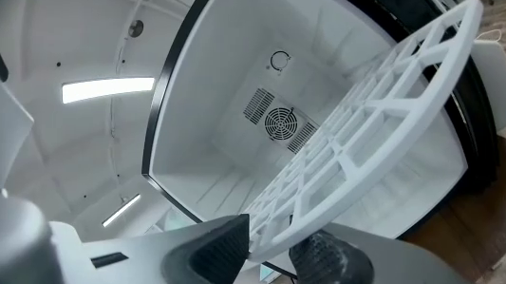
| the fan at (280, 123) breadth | 80 mm |
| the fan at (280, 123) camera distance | 347 mm |
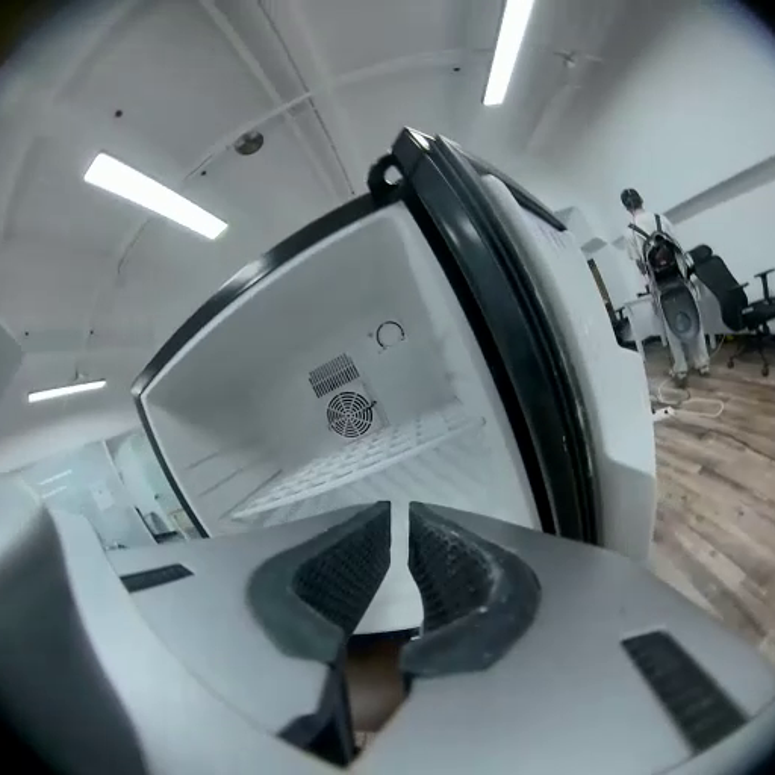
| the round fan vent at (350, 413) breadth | 81 mm |
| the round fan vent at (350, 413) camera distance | 380 mm |
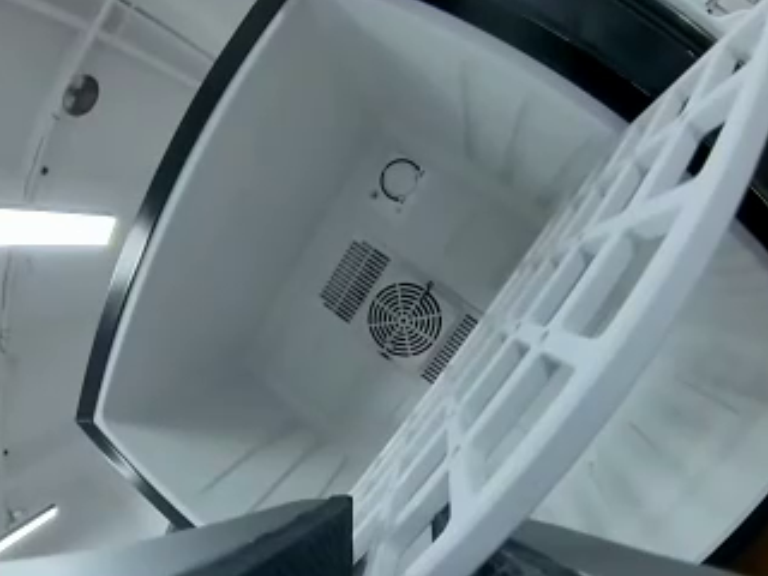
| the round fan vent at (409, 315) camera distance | 385 mm |
